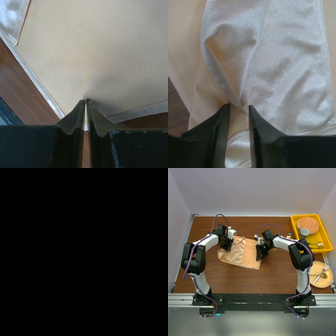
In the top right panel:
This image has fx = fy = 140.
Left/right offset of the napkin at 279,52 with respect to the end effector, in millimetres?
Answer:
The TCP must translate sideways to align with the napkin at 279,52, by 44 mm right.
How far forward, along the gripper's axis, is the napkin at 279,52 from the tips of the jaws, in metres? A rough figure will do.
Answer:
Along where the gripper points, the separation between its tips and the napkin at 279,52 is 0.04 m.
